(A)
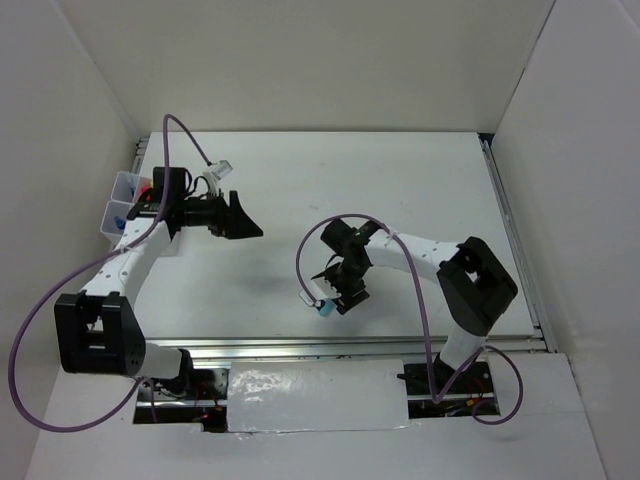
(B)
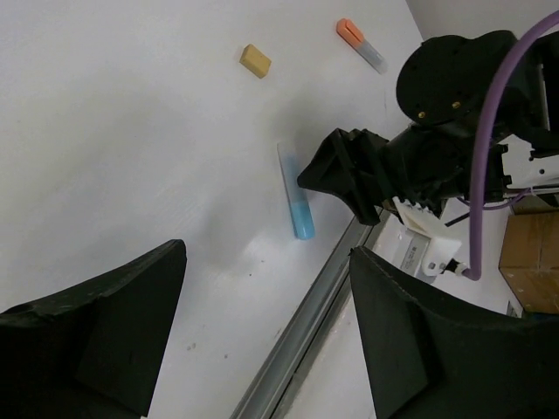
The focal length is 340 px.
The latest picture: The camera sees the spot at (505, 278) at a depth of 32.9 inches.
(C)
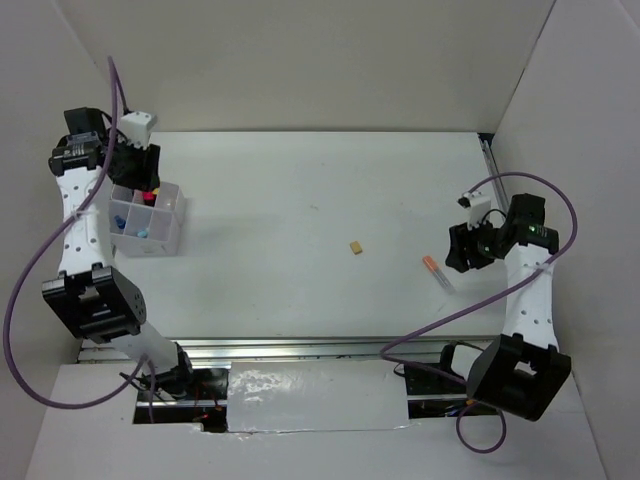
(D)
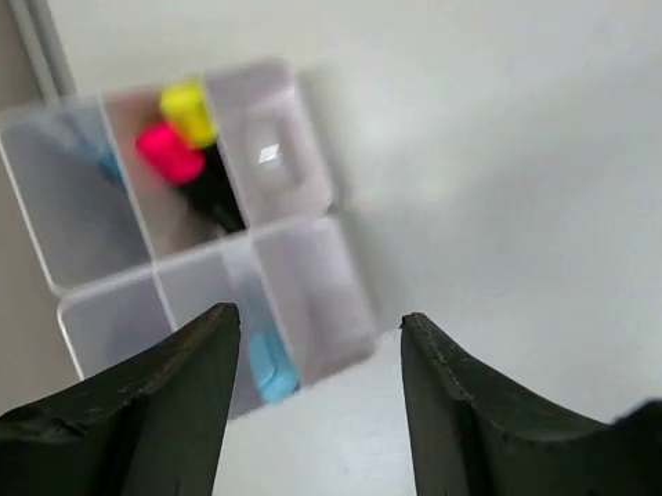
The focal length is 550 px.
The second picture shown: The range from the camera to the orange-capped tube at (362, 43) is 20.6 inches.
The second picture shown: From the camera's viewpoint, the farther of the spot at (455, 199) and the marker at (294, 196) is the spot at (455, 199).
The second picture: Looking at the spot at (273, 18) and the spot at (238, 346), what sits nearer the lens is the spot at (238, 346).
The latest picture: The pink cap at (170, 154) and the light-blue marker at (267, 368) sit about 5.4 inches from each other.
